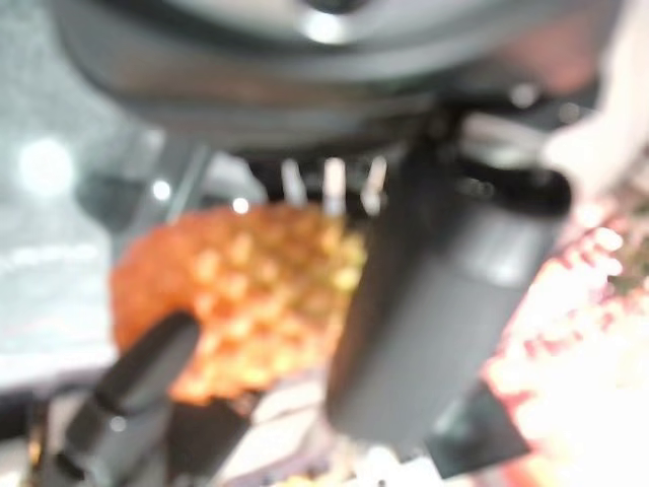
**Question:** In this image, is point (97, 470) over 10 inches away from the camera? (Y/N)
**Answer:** N

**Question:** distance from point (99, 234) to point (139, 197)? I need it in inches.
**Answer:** 3

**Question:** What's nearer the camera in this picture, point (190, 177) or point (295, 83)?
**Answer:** point (295, 83)

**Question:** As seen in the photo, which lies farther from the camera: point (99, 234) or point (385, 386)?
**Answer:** point (99, 234)

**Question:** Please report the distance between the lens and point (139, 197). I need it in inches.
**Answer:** 12

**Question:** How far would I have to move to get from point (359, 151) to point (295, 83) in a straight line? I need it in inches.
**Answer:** 1

